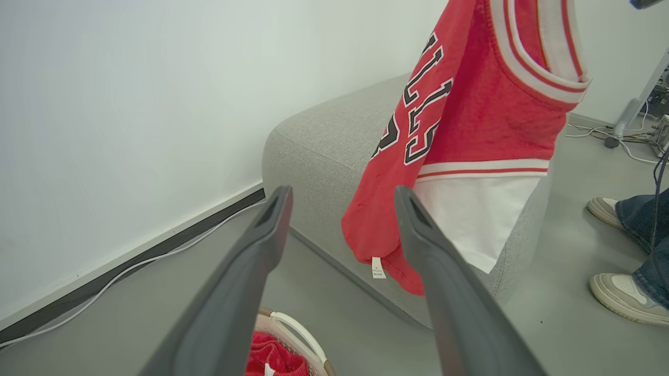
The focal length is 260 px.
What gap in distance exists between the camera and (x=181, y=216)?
24.50 inches

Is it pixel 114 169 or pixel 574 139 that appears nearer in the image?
pixel 114 169

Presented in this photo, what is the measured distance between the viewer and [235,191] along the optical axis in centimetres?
71.9

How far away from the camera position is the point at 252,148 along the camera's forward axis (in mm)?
707

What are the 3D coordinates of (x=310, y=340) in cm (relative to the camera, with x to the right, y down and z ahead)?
(-3.1, 21.7, 34.3)

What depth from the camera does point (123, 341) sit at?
451 millimetres

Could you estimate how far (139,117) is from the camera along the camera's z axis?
471 mm

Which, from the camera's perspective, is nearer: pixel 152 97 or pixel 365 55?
pixel 152 97

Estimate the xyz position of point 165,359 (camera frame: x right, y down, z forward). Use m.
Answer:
(-0.036, 0.038, 0.053)

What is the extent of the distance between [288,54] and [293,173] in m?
0.368

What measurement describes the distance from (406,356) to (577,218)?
2.405ft

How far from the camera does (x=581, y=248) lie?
26.15 inches

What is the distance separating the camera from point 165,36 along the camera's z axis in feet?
1.466

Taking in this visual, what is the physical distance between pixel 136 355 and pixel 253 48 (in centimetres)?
66.4

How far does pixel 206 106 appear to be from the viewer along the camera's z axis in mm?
560

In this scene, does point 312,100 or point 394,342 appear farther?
point 312,100

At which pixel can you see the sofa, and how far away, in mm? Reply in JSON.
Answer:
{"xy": [324, 136], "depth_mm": 483}

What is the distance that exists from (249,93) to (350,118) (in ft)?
0.927
